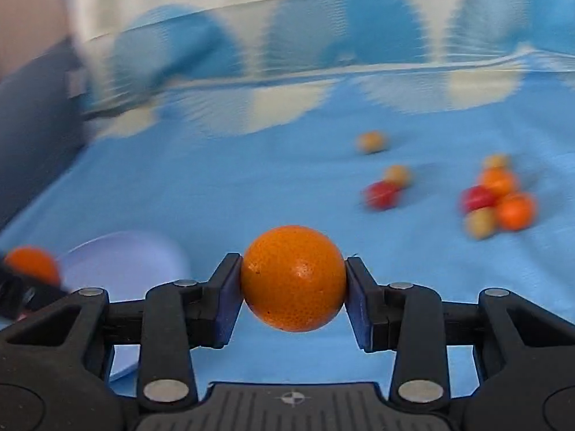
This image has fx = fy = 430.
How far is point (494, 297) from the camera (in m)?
0.088
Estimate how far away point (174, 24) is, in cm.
67.7
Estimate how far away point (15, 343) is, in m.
0.067
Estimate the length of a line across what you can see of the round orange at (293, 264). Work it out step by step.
Physical size ≈ 3.3 cm
Opposite edges: (293, 225), (293, 332)
Size in pixels = 332 - 225 = 107 px
